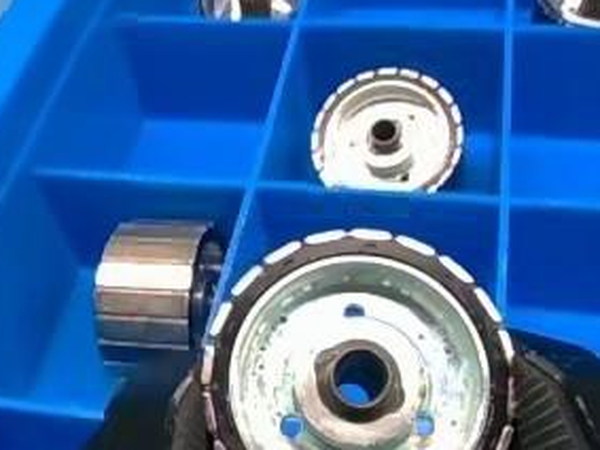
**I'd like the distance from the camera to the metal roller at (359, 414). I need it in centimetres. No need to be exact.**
I'd say 10 cm.

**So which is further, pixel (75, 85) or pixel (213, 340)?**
Pixel (75, 85) is the more distant one.

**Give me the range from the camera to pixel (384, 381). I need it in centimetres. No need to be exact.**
Roughly 10 cm.

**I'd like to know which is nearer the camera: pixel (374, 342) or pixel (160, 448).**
Pixel (160, 448) is in front.

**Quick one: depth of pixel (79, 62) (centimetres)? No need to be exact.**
It's roughly 20 cm from the lens.

